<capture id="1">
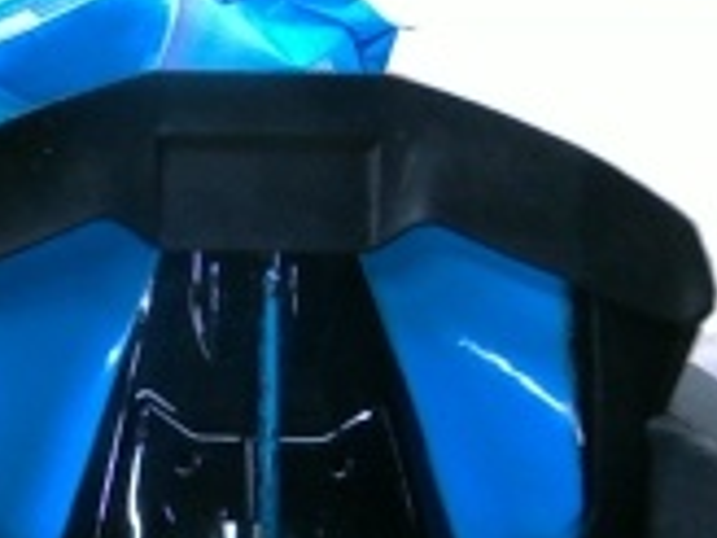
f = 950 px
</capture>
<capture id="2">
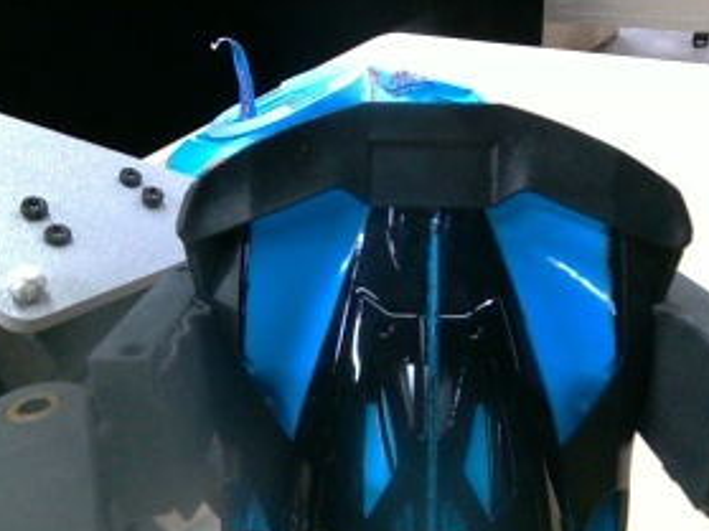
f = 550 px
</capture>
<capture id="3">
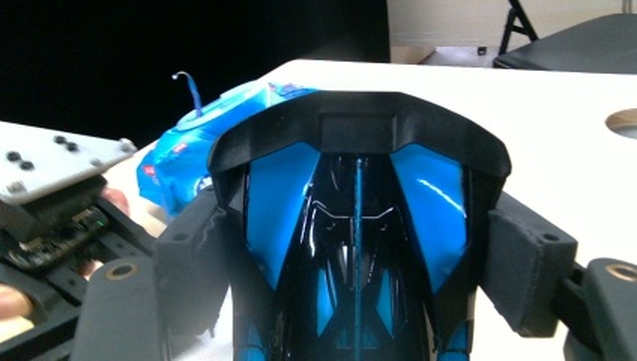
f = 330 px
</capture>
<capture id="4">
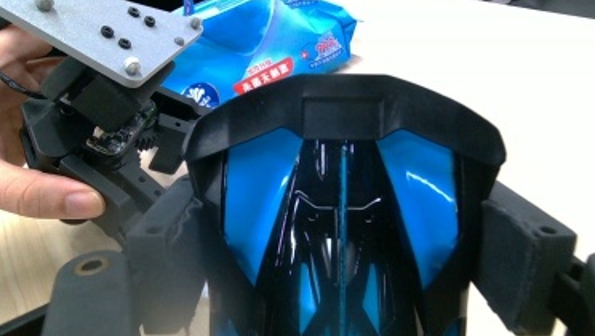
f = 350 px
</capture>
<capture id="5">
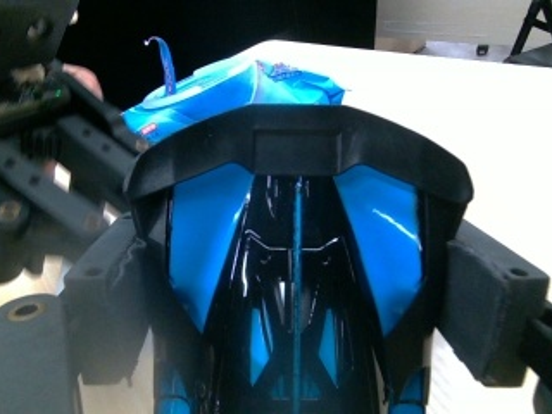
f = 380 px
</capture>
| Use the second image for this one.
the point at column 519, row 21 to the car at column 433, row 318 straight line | 138.3 centimeters. |
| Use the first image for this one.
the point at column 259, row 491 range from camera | 7.7 centimeters. |
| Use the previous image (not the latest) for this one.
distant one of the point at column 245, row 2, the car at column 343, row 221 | The point at column 245, row 2. |
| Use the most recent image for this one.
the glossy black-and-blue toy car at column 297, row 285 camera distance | 7.8 centimeters. |
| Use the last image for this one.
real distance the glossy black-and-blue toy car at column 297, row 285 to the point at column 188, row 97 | 24.1 centimeters. |
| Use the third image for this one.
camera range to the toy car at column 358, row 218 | 7.7 centimeters. |
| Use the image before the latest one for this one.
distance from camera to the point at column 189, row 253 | 7.4 centimeters. |
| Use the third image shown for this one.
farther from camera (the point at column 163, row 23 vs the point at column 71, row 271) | The point at column 163, row 23. |
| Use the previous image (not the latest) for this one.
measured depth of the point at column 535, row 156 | 22.9 centimeters. |
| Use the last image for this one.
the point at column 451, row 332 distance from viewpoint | 8.1 centimeters. |
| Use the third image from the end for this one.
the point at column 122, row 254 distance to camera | 19.7 centimeters. |
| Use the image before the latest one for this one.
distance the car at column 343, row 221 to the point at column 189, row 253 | 3.4 centimeters. |
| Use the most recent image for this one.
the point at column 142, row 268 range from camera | 7.6 centimeters. |
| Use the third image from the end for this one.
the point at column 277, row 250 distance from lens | 7.5 centimeters. |
